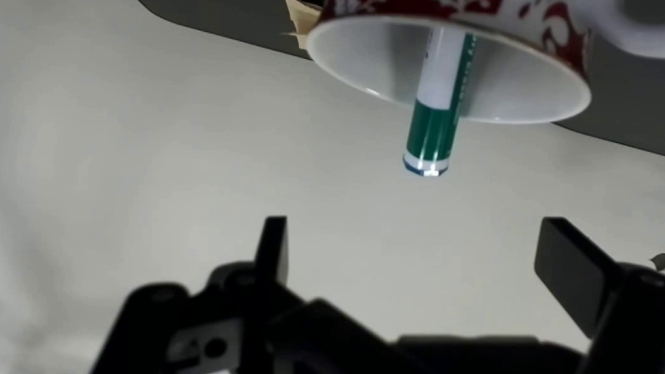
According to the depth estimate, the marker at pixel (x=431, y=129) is 178 millimetres from the camera.
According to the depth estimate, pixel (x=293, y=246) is 640 millimetres from the camera.
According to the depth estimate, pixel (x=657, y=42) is 114 millimetres from the camera.
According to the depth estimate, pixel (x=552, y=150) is 625 millimetres from the camera.
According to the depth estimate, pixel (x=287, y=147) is 639 millimetres from the camera.
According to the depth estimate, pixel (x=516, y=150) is 627 millimetres from the camera.
